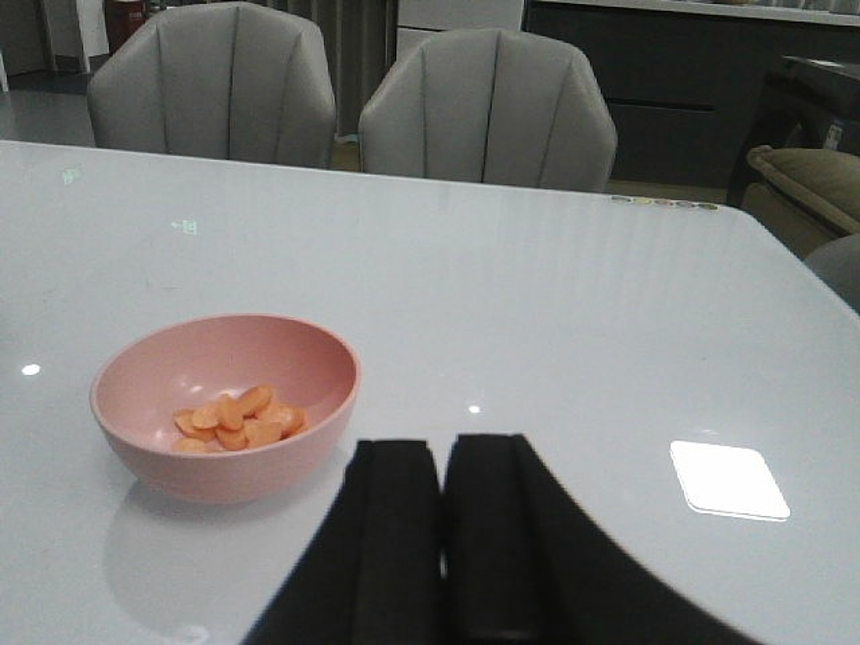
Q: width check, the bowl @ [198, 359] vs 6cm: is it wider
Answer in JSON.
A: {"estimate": true}
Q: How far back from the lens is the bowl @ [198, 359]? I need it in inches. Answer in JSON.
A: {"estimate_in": 16.1}
